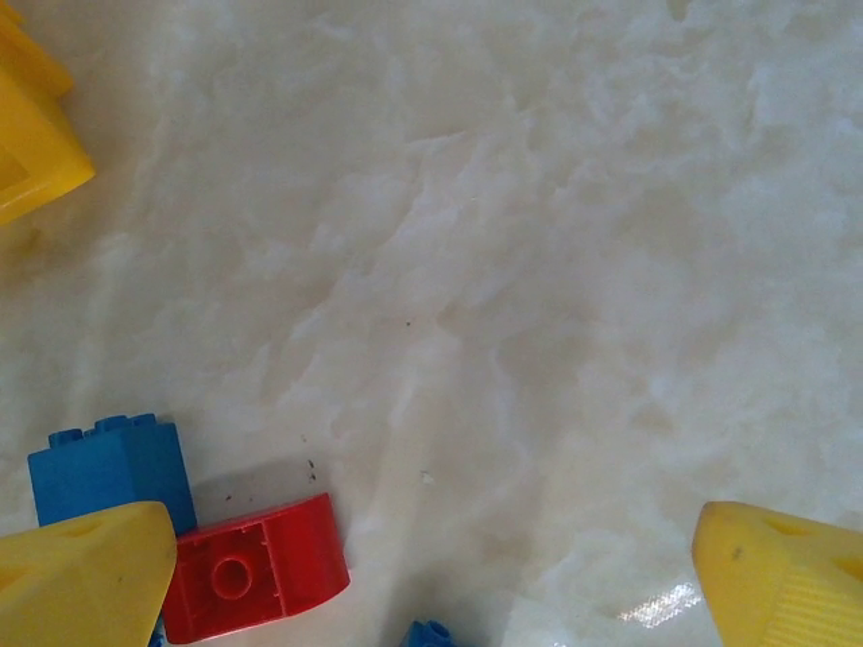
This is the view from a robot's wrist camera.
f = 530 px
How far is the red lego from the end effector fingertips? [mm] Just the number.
102

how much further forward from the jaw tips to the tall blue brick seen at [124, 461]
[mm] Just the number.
60

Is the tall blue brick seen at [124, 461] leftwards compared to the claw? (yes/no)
Yes.

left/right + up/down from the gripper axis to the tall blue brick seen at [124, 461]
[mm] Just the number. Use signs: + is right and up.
[-95, -35]

